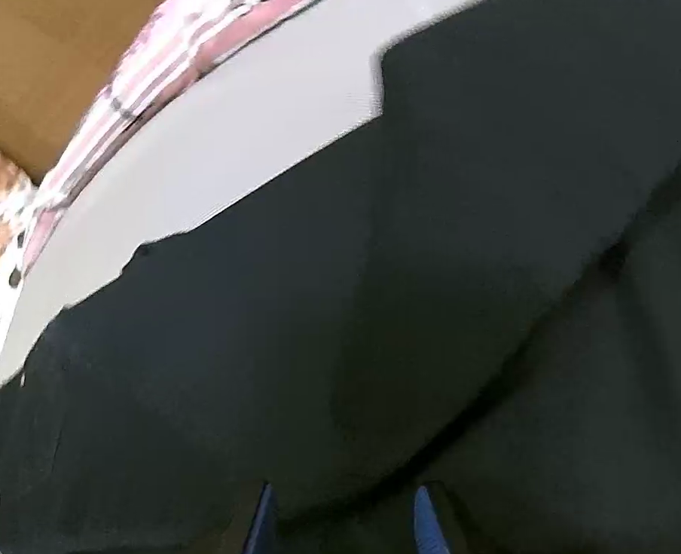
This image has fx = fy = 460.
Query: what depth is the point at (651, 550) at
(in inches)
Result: About 3.1 inches from the camera.
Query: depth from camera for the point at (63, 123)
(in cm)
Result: Depth: 70.5 centimeters.
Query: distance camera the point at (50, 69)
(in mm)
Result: About 606 millimeters from the camera.
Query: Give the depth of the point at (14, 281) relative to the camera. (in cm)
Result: Looks like 70.6 centimeters.
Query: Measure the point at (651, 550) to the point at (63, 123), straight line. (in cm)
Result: The distance is about 91.8 centimeters.
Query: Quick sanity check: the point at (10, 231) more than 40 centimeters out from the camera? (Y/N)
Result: Y
